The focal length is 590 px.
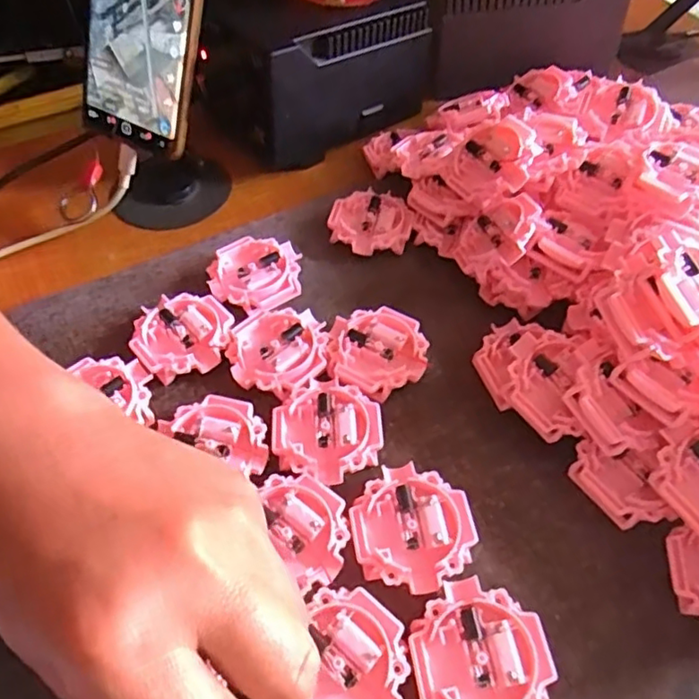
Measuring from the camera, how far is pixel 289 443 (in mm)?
283

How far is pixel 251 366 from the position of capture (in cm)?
30.9

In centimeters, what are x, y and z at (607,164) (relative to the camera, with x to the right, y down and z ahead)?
(15.0, -10.8, 34.3)

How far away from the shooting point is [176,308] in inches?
12.90

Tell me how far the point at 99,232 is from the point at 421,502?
0.900ft

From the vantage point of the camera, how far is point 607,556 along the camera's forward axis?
0.26m

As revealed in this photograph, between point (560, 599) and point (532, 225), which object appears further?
point (532, 225)

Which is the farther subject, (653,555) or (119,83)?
(119,83)

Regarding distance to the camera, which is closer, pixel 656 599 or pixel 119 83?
pixel 656 599

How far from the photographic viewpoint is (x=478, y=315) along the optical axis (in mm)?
342

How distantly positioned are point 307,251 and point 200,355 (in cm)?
10.5

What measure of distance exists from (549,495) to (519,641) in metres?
0.07

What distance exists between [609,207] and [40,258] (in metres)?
0.35

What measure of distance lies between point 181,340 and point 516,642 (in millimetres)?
216

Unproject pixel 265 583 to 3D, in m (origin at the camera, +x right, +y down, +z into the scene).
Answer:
(-0.024, 0.067, 0.168)

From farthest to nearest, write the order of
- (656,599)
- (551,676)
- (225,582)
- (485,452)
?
(485,452) → (656,599) → (551,676) → (225,582)

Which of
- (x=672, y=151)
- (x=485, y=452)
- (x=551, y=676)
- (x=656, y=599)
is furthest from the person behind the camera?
(x=672, y=151)

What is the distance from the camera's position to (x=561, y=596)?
0.25m

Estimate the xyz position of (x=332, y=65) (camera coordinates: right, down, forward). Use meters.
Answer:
(-0.011, -0.189, 0.392)

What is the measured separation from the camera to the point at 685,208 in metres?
0.31

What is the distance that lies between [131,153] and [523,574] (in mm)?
322

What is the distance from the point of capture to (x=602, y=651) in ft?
0.79

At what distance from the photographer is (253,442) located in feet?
0.92
